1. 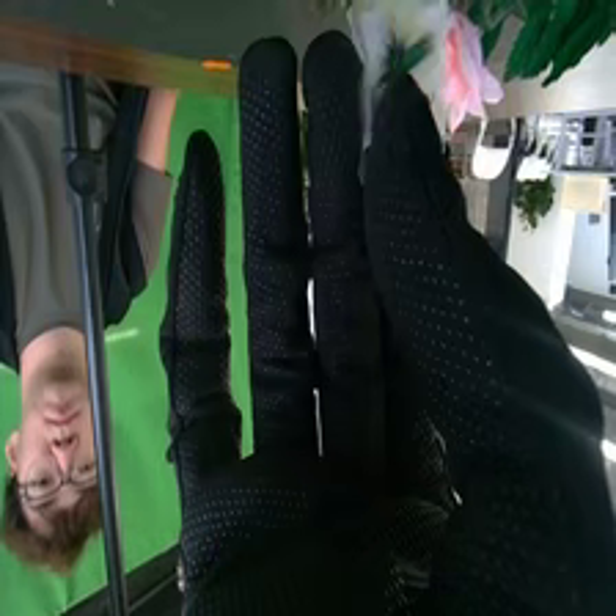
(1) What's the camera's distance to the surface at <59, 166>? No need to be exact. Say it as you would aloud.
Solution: sixty centimetres
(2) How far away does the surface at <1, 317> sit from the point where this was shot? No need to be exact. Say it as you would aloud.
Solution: sixty-one centimetres
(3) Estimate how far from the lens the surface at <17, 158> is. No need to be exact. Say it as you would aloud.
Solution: fifty-six centimetres
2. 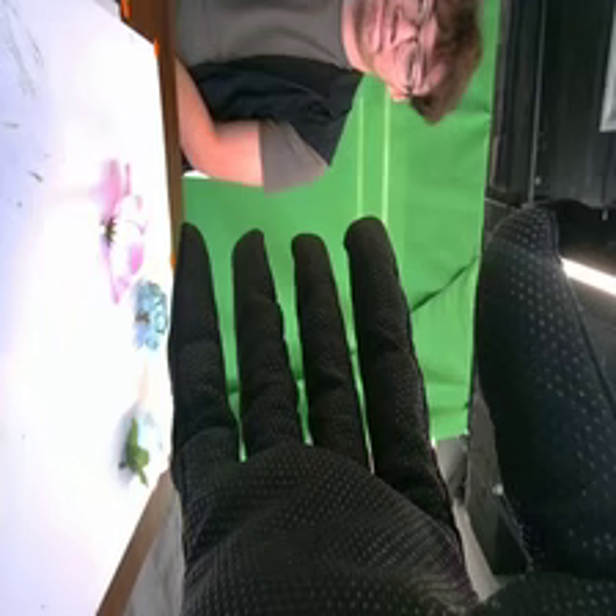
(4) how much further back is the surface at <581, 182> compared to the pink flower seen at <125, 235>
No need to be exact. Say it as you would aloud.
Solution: one hundred sixty-three centimetres
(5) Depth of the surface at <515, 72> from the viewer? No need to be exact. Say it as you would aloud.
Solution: two hundred thirty-seven centimetres
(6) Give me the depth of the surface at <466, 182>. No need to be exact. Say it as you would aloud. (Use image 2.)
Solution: one hundred thirty-nine centimetres
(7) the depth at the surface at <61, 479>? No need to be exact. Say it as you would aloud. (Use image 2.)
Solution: twenty-three centimetres
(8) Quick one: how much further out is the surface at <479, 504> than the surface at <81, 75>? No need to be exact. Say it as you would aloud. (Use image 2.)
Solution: two hundred ninety-two centimetres
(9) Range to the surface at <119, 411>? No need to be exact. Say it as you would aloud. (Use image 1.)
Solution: one hundred fourteen centimetres
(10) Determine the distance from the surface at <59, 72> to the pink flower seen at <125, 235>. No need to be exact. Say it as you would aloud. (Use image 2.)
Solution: eight centimetres
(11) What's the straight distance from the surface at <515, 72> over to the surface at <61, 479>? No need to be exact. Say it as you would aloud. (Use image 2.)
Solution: two hundred ninety-seven centimetres
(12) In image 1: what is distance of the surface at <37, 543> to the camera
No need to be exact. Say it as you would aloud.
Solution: sixty-two centimetres
